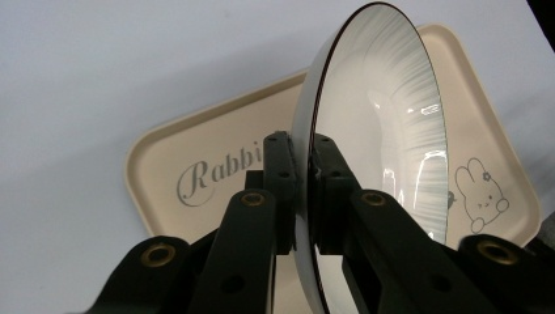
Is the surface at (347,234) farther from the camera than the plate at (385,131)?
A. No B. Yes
A
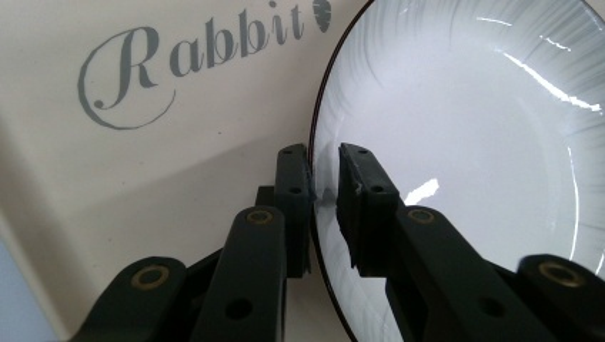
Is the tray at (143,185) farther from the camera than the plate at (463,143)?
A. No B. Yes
A
